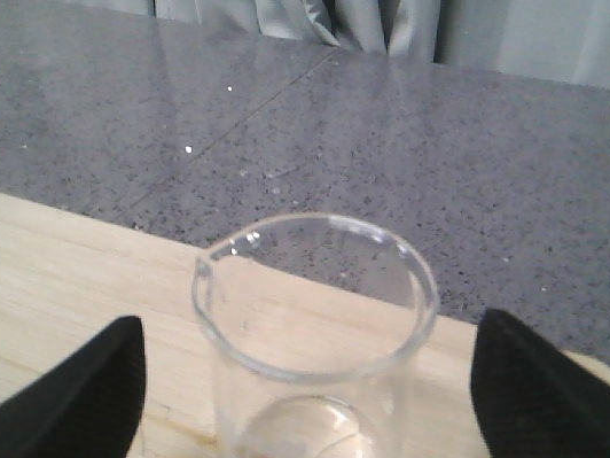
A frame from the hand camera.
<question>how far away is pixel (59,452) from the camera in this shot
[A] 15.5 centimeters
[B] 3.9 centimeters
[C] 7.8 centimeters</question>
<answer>C</answer>
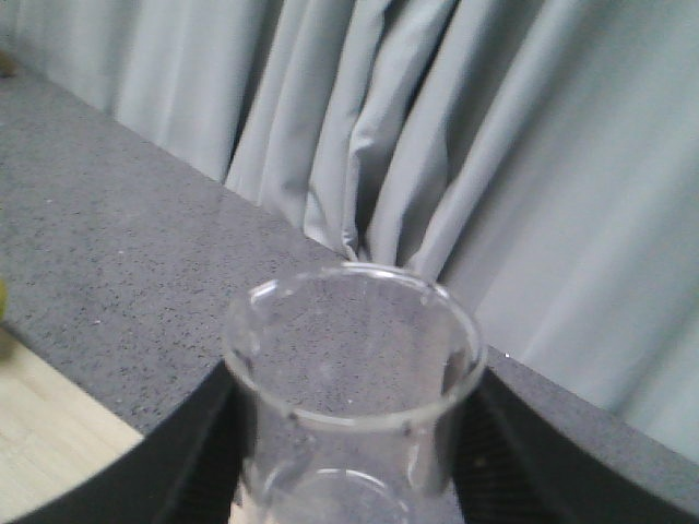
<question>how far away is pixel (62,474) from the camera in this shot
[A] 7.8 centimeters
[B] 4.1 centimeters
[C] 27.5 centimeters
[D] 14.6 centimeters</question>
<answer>C</answer>
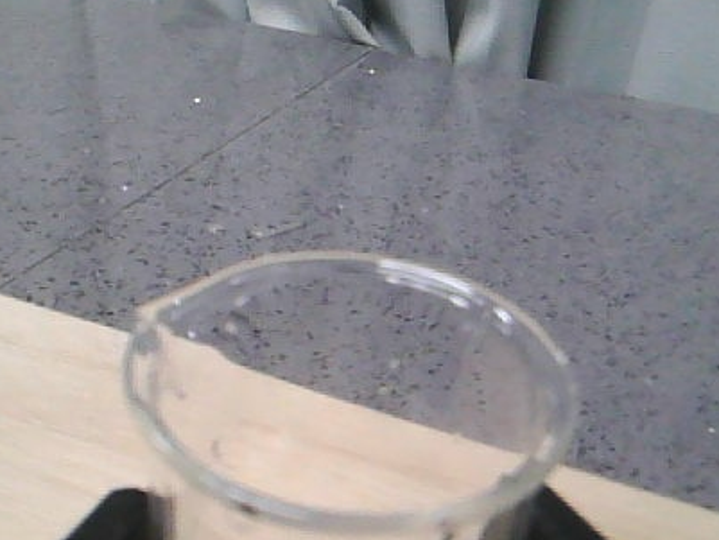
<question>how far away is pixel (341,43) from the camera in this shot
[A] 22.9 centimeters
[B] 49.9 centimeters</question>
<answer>B</answer>
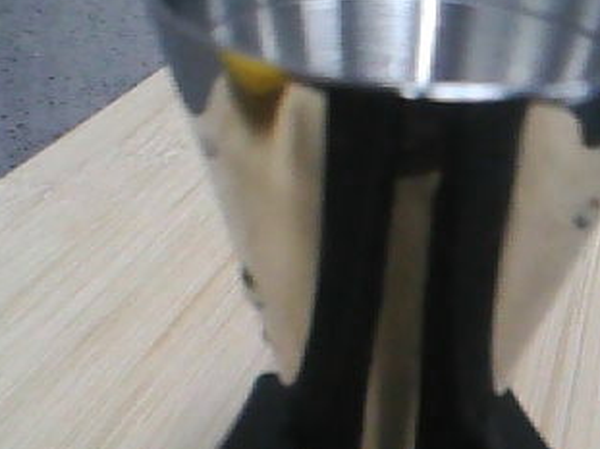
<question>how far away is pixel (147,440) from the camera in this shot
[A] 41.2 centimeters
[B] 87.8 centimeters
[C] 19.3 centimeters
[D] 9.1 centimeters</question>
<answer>C</answer>
